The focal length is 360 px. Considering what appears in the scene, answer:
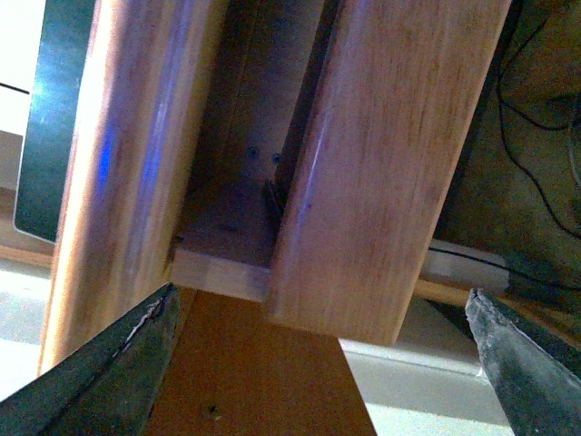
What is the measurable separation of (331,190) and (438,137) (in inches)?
1.37

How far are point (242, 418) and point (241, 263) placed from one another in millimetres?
122

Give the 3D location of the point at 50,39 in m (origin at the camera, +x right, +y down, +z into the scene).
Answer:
(-0.247, -0.189, 0.370)

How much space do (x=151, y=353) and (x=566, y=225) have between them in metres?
0.906

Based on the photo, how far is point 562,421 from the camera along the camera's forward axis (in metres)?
0.070

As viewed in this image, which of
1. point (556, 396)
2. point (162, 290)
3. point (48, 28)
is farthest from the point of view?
point (48, 28)

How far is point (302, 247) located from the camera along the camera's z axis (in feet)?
0.358

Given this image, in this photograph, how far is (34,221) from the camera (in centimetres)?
40.5

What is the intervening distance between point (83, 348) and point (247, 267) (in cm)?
5.9

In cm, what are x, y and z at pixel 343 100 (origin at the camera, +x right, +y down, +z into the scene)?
(1.5, -3.5, 10.2)

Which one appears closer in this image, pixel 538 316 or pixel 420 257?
pixel 420 257

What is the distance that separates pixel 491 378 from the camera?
0.090 m

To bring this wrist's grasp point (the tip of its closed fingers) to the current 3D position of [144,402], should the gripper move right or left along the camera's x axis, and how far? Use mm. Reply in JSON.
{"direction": "left", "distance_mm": 43}

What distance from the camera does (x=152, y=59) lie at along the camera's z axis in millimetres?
95

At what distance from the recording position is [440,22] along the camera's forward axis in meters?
0.100

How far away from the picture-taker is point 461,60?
102mm

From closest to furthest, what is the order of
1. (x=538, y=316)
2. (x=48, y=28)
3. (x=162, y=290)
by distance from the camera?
(x=162, y=290)
(x=48, y=28)
(x=538, y=316)

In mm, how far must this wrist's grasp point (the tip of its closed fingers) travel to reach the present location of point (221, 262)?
38

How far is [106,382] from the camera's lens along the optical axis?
0.068 meters

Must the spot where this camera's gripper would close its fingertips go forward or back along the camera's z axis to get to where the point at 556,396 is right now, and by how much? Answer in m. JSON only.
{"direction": "back", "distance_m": 0.030}

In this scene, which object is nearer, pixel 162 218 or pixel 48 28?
pixel 162 218

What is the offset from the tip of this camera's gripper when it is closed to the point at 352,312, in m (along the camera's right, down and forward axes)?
(0.011, 0.007, 0.011)

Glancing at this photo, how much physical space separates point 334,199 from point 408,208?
0.074 feet

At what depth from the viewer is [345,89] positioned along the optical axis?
10.2 cm

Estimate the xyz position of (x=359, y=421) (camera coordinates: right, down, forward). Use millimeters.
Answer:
(43, 124, 225)

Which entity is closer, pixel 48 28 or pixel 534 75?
pixel 48 28

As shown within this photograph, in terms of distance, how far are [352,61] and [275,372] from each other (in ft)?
0.686
